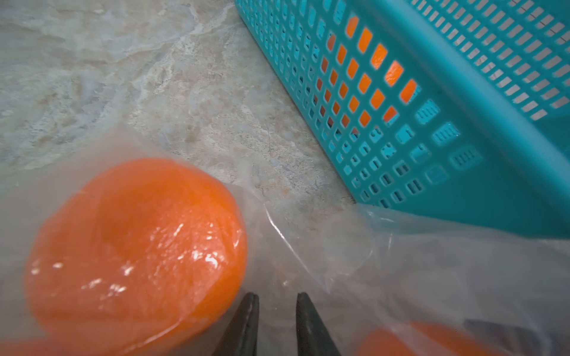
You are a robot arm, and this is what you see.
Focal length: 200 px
Input: With respect to the gripper, is the basket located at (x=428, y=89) located on the left or on the right?
Output: Right!
Input: As the gripper's camera sees it, which way, up or down, to aim at the basket?
Output: The answer is up.
Input: Estimate how much forward motion is left before the fingertips come level with the basket.
Output: Close to 1.9 centimeters.
